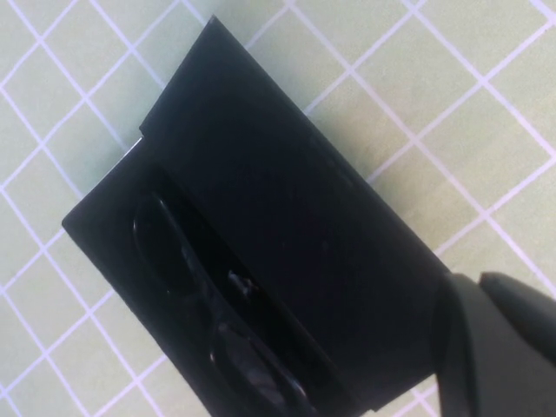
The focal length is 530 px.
Prompt: Figure out whether pixel column 358, row 92 or pixel column 357, row 321 is nearer the camera.
A. pixel column 358, row 92
B. pixel column 357, row 321
Response: B.

Prompt: quick check: pixel column 507, row 155 or pixel column 138, row 117 closer to cam?
A. pixel column 138, row 117
B. pixel column 507, row 155
Response: B.

Prompt: I'd like the distance from the camera to pixel column 354, row 22.
A. 184 mm
B. 128 mm
C. 266 mm
Response: C.

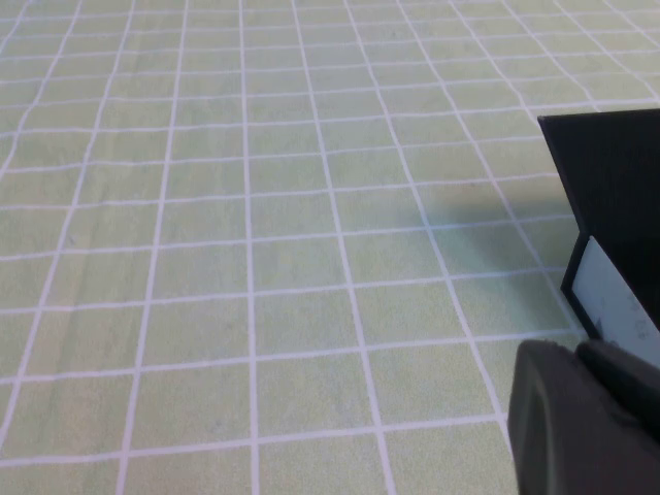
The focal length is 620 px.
Prompt: Figure out whether pixel column 97, row 317 or pixel column 270, row 44 is nearer the camera.
A. pixel column 270, row 44
B. pixel column 97, row 317
Response: B.

Prompt: quick check: pixel column 567, row 24 or pixel column 485, row 442 closer to cam?
A. pixel column 485, row 442
B. pixel column 567, row 24
Response: A.

Prompt: I'd like the distance from the camera to pixel column 303, row 123.
A. 872 mm
B. 112 mm
C. 440 mm
D. 222 mm
Response: C.

